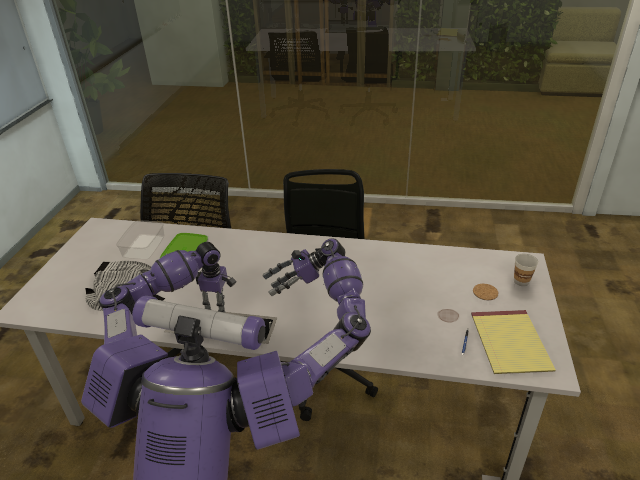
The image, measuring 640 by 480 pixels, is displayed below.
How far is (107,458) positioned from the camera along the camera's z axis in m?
2.41

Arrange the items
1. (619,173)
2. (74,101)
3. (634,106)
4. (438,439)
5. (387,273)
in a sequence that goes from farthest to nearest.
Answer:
(74,101) > (619,173) > (634,106) > (438,439) > (387,273)

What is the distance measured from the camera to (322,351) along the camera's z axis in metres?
1.45

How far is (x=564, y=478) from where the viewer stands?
7.428ft

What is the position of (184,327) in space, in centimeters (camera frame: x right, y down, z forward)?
(-32.1, 20.7, 124.6)

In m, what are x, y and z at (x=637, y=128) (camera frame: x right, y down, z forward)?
(2.120, -0.745, 3.514)

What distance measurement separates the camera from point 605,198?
383.7 centimetres

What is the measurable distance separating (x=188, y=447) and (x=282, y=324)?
85.6 centimetres

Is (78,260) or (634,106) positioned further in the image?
(634,106)

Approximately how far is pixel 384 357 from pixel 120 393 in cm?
92.4

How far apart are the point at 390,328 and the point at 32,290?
1509 mm

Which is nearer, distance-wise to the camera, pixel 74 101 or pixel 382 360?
pixel 382 360

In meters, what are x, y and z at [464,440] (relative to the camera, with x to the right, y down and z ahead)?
(0.666, 0.925, 2.427)

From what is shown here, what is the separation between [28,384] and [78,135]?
2141mm

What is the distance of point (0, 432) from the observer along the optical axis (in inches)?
99.88

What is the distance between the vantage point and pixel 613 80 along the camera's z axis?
132.17 inches

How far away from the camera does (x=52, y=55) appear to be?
3802 mm

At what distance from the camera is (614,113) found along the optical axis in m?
3.46

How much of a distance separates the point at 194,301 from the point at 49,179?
2.60 m

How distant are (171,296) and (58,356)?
3.954 ft

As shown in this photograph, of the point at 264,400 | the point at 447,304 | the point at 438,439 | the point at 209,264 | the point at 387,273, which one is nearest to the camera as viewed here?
the point at 264,400

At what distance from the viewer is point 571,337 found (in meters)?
2.93

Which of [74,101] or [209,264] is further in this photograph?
[74,101]
